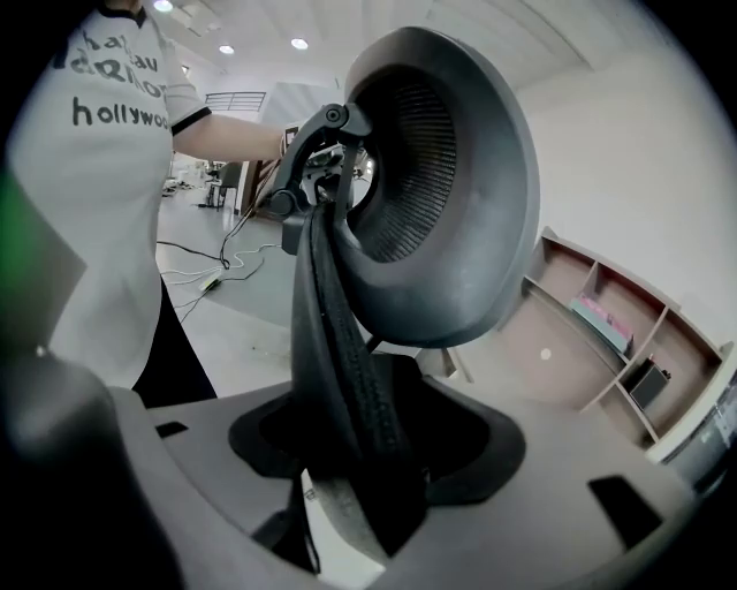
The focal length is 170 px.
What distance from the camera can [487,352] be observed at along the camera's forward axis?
65.1 cm

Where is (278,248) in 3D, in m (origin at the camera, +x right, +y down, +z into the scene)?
(-1.033, -0.483, 1.735)

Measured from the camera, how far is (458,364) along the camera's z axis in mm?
572

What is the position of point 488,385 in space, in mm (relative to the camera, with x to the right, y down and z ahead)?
(399, 319, 487)

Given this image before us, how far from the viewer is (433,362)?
903 millimetres

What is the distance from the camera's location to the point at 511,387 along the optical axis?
0.511 m

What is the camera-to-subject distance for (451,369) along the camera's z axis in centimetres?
96.1

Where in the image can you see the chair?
(335,335)

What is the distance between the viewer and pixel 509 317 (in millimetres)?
781

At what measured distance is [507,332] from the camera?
803 millimetres

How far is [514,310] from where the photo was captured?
2.497 ft
